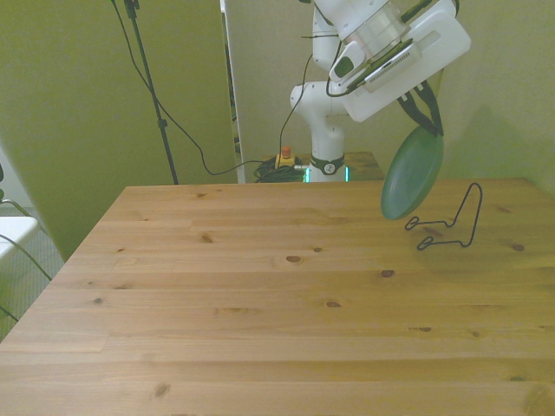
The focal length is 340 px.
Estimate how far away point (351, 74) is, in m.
0.529
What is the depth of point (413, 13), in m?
0.477
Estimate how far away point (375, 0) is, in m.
0.460
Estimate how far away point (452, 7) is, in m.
0.462
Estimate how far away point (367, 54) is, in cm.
49.2
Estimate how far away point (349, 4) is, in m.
0.463
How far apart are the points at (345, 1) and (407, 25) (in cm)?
9.8
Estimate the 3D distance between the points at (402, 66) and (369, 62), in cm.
4.9
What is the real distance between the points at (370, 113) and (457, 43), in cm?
15.1
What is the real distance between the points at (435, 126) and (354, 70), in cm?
16.4
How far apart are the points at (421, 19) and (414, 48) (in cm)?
3.8
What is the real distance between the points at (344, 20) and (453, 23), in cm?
14.7
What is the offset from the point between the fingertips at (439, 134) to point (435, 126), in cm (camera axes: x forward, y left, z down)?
-1.7, 1.4, -1.1
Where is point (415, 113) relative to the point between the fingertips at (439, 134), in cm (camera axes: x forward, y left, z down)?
-1.9, 4.7, -3.1
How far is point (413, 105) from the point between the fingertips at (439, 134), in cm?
7.3
